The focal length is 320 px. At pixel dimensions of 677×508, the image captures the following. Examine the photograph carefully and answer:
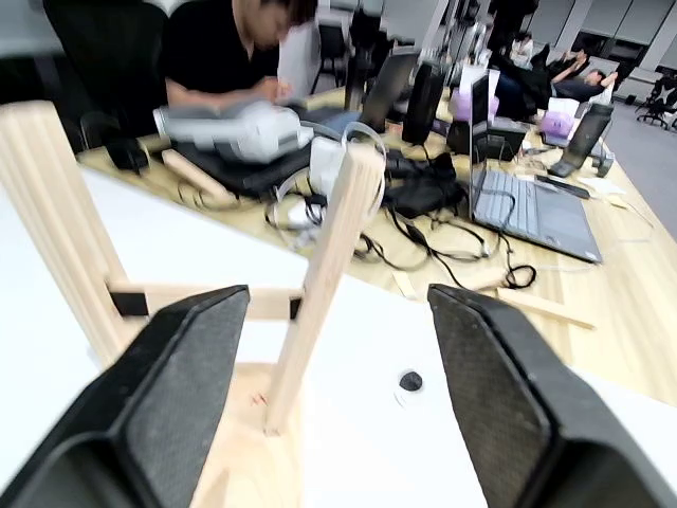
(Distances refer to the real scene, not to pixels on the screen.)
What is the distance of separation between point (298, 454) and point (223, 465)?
5.5cm

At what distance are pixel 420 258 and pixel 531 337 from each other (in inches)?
18.65

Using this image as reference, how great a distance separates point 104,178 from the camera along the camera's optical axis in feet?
1.89

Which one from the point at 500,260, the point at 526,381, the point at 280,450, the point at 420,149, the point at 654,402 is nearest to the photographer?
the point at 526,381

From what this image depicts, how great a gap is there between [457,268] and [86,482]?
52.4 cm

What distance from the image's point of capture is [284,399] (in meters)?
0.24

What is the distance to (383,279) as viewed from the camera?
0.47m

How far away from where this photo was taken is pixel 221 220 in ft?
1.77

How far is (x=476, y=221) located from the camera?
0.64 meters

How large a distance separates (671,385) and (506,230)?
0.33 meters

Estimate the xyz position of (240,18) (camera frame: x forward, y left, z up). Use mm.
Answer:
(912, 277, 722)

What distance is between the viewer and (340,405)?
30.8 centimetres

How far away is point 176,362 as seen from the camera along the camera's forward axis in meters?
0.06

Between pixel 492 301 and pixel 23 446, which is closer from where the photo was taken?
pixel 492 301

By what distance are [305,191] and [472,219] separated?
34.1cm

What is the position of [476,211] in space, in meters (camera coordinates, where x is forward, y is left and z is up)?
(0.653, -0.282, 0.125)

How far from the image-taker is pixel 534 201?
74.3cm

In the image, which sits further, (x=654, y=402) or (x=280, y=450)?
(x=654, y=402)

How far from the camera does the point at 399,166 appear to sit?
0.73 meters

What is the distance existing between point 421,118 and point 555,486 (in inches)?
42.78

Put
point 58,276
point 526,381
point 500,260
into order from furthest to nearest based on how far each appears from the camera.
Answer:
point 500,260 → point 58,276 → point 526,381

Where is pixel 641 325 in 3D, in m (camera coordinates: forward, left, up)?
(0.466, -0.444, -0.077)
